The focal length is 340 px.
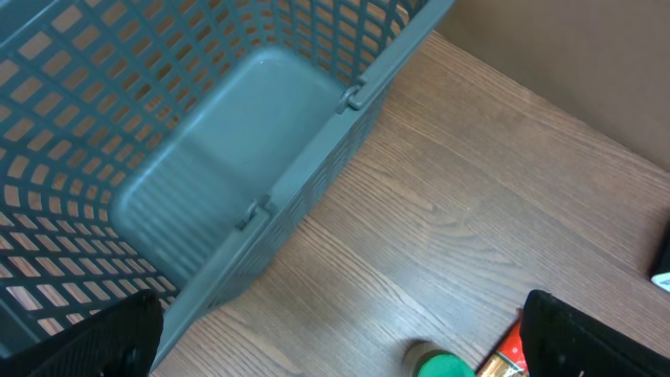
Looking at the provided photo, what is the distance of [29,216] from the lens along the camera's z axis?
0.33 metres

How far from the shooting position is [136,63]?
1.219ft

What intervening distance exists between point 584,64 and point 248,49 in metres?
0.48

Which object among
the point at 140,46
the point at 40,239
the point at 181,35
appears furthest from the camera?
the point at 181,35

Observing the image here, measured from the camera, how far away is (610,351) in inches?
2.50

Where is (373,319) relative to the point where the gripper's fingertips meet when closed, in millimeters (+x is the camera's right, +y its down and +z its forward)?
(49, 138, 353)

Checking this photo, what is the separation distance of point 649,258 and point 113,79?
0.71 metres

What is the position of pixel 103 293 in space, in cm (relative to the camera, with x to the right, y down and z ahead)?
(-22.2, 9.9, 32.0)

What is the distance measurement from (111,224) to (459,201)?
19.33 inches

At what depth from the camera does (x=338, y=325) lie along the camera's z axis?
17.62 inches

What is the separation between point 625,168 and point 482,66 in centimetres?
26.0

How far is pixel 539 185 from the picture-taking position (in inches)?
19.40

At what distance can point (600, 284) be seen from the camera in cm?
45.2

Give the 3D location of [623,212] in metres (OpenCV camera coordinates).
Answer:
(0.408, 0.031, 0.479)

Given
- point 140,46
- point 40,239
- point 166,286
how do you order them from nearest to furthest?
1. point 40,239
2. point 140,46
3. point 166,286

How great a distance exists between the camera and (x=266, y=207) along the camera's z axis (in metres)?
0.22

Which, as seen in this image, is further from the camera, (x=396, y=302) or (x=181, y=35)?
(x=396, y=302)

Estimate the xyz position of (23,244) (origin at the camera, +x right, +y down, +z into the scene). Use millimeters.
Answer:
(-277, 48, 298)

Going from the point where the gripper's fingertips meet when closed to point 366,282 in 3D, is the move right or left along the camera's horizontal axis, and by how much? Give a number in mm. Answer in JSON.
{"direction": "right", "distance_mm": 42}

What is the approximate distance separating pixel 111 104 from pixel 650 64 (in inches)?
24.77

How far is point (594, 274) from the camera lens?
0.46 meters

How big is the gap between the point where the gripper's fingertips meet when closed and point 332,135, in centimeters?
15.8

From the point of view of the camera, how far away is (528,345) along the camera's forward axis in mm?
90

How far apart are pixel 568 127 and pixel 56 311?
0.65 metres

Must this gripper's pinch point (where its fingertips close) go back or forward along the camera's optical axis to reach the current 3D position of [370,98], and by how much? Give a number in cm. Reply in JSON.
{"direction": "forward", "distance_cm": 14.8}

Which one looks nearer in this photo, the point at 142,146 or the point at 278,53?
the point at 142,146

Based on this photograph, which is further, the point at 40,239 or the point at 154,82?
the point at 154,82
